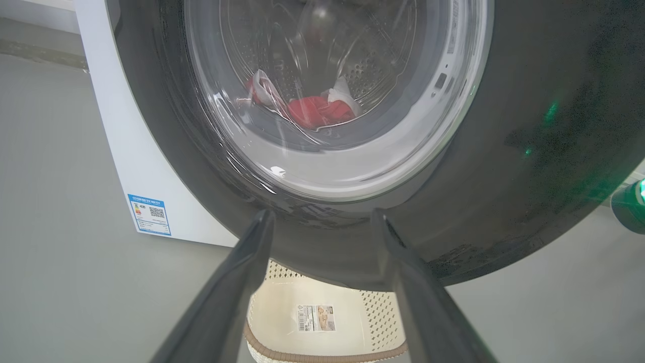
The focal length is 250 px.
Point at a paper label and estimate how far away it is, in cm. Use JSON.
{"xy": [316, 320], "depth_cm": 51.0}
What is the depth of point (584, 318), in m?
0.69
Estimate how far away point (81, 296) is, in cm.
45.0
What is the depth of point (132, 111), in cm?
36.8
